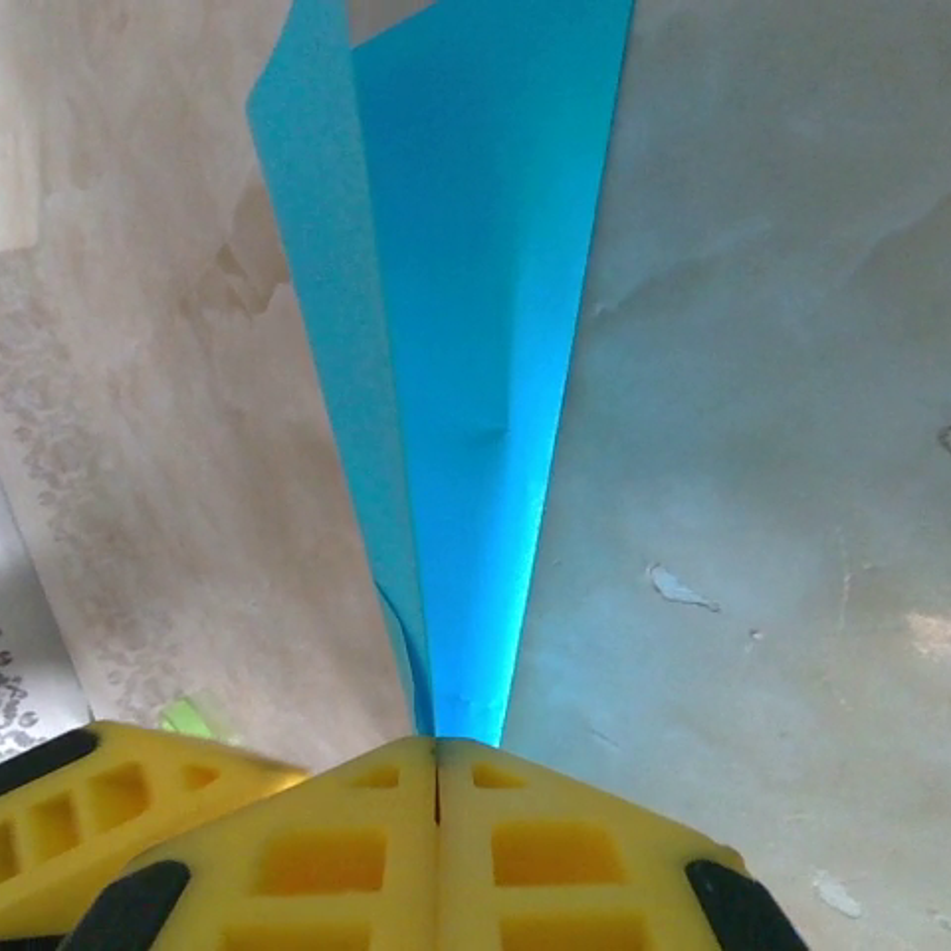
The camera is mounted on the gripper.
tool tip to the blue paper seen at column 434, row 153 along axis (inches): 2.7
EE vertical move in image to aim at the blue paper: up
